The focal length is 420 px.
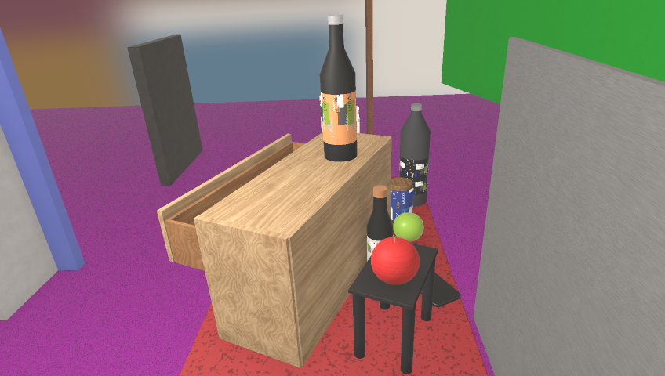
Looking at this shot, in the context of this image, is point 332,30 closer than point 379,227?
Yes

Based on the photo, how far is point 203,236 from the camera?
2.424ft

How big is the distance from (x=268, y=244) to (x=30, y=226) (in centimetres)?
197.2

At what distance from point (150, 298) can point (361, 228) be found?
1486 millimetres

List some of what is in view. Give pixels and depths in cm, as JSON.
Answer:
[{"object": "jar", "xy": [401, 197], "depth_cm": 118.5}, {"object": "bottle", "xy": [416, 153], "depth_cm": 123.9}]

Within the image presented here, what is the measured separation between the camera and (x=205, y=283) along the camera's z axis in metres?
2.11

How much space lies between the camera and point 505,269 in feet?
4.60

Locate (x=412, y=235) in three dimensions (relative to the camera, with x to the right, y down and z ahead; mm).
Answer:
(207, 124, 1098)

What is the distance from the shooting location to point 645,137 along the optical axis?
71.1 cm

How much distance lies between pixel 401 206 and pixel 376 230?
0.29 meters

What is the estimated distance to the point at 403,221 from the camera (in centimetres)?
110.3

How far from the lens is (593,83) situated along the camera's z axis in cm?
86.3

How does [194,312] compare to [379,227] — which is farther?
[194,312]

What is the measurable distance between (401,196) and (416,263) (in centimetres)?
50.2

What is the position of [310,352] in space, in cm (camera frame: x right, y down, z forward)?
(-4.2, 31.1, 79.8)

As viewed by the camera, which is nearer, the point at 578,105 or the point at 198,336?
the point at 198,336

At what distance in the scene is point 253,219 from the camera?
717mm

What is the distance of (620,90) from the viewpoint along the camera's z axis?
30.50 inches
